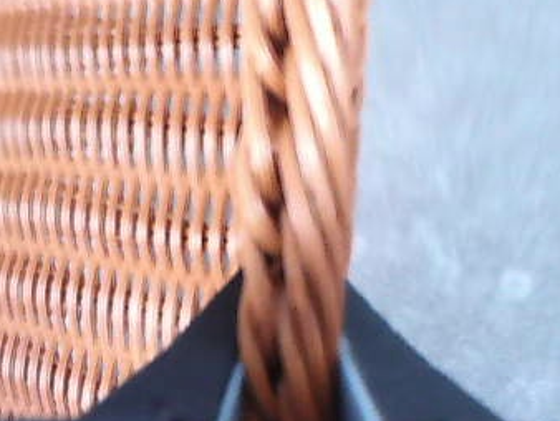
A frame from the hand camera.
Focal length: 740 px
Input: Estimate the camera's range to the wicker basket seen at (86, 121). Measure in metres.
Output: 0.225 metres
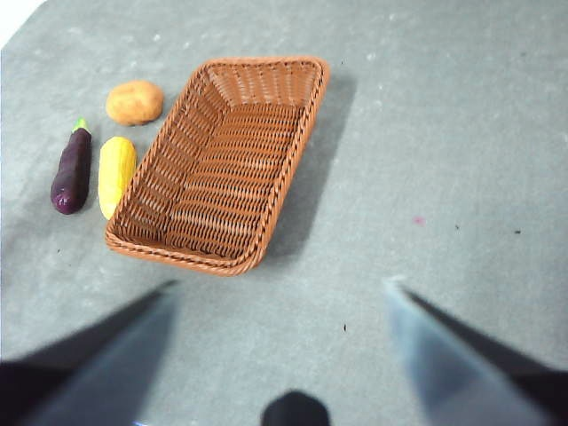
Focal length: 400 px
Input: Estimate the camera's range to the basket seen at (223, 160). Measure in metres.
Output: 0.511 metres
